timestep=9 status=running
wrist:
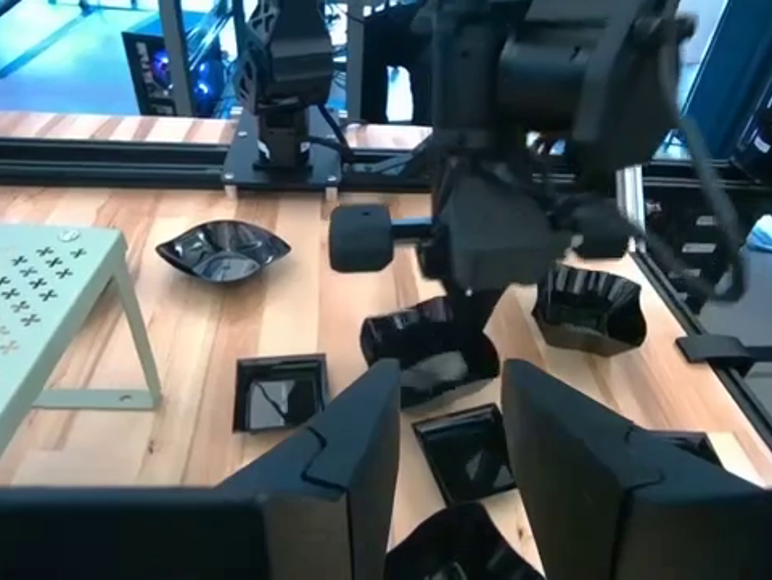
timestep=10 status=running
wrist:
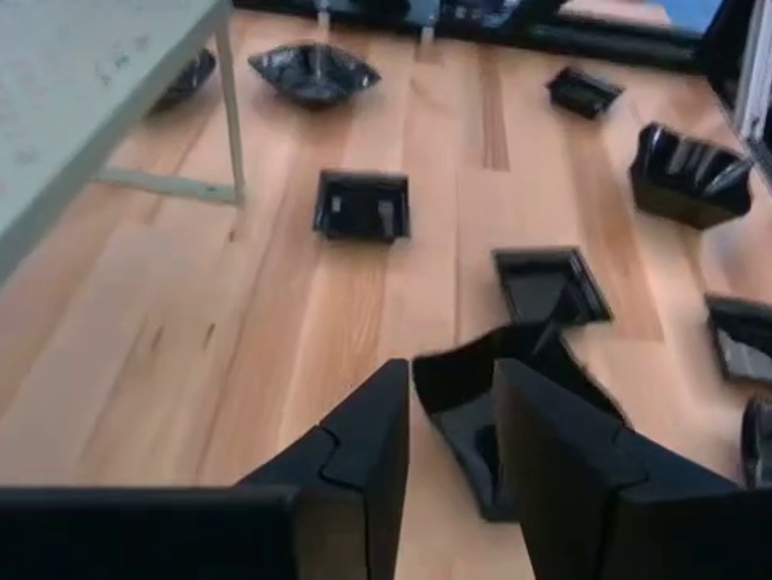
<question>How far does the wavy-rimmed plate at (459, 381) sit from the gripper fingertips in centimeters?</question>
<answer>About 15.7 centimetres from the wavy-rimmed plate at (459, 381).</answer>
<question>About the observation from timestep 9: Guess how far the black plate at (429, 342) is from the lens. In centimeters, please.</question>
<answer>35.8 centimetres, roughly.</answer>
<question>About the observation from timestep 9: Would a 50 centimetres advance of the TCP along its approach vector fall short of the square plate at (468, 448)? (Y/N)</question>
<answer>N</answer>
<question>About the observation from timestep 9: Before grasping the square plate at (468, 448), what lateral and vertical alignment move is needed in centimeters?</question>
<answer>Slide 2.9 centimetres right and 15.4 centimetres down.</answer>
